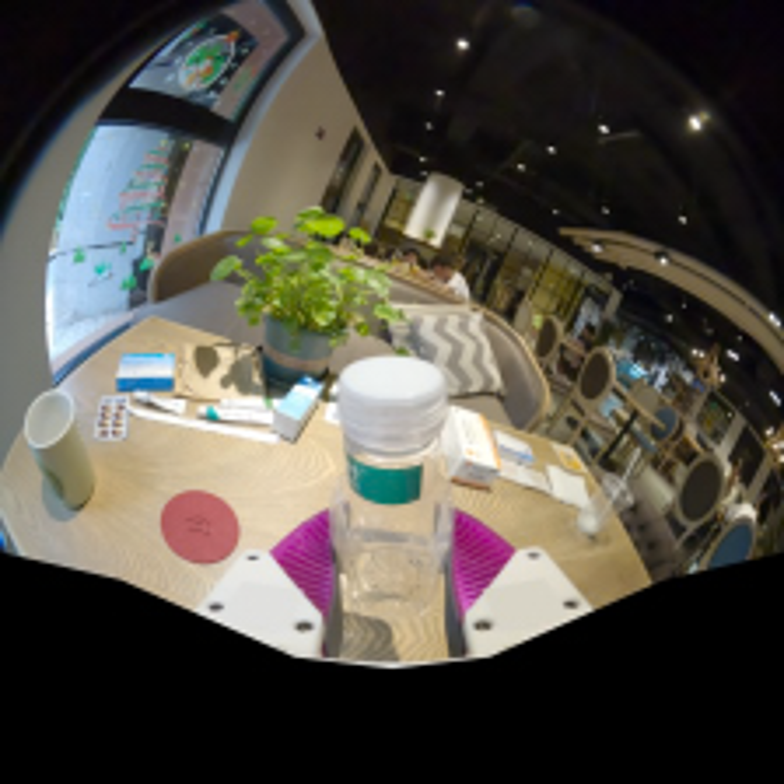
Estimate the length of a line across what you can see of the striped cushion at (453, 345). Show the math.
True span: about 36.5 cm
Endpoints: (446, 316), (466, 394)
Span in the image = sqrt((466 - 446)^2 + (394 - 316)^2) = 81 px
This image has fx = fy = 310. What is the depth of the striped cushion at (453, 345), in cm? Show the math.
Depth = focal length * true span / span in the image = 310 * 36.5 / 81 = 139.7 cm
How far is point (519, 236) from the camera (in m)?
5.292
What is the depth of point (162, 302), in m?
0.924
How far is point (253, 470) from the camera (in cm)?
33.8
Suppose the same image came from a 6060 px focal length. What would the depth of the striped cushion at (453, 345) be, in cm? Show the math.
Depth = focal length * true span / span in the image = 6060 * 36.5 / 81 = 2730.7 cm
